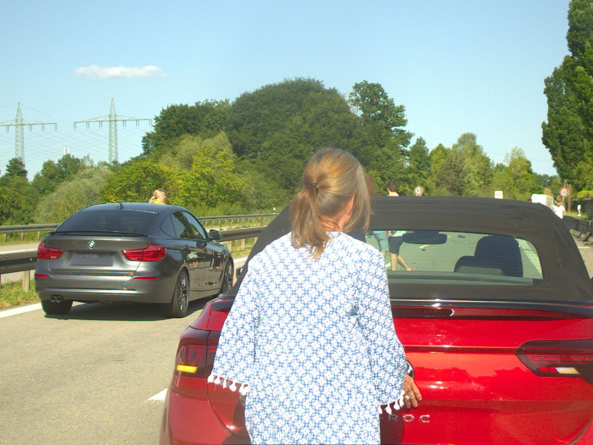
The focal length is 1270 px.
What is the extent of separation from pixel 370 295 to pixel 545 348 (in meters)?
0.76

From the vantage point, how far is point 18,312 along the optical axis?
16687 millimetres

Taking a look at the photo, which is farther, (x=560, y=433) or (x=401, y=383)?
(x=560, y=433)

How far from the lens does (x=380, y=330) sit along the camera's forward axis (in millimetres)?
3655

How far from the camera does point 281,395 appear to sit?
3.59 meters

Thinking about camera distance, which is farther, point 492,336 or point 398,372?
point 492,336

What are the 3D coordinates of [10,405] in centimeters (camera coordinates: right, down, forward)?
(-211, 134, 934)

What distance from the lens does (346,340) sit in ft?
12.0

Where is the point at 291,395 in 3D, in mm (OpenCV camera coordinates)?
(-14, 482, 3555)

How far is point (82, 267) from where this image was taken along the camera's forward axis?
50.8 ft

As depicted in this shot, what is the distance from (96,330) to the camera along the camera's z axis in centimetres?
1451

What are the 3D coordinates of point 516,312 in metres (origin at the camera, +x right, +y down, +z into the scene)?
(0.72, 0.29, 4.14)

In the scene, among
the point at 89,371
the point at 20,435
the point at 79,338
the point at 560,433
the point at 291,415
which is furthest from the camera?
the point at 79,338

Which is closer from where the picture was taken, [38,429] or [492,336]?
[492,336]

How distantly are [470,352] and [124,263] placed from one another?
11808 mm

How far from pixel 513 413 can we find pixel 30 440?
473cm

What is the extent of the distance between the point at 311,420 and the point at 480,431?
754 mm

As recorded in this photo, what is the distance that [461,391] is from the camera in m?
4.01

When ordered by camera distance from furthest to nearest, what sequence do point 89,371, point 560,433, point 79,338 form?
point 79,338
point 89,371
point 560,433

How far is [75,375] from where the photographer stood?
11028mm

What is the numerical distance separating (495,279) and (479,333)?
68 cm

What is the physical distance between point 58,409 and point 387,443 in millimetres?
5535

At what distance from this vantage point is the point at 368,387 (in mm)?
3678
